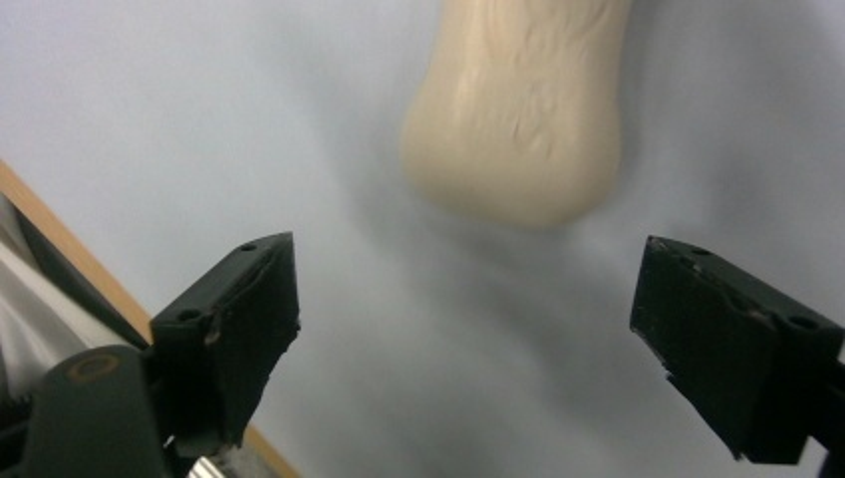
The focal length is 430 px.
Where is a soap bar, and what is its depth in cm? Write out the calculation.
Location: (511, 146)
Edges: (413, 103), (616, 116)
Size in pixels = sqrt((616 - 413)**2 + (116 - 103)**2) = 203 px
Physical size ~ 4.5 cm
Distance = focal length * physical size / size in pixels = 430 * 4.5 / 203 = 9.5 cm
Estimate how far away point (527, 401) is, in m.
0.15
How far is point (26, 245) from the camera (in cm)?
20.6
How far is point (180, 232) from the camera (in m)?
0.15
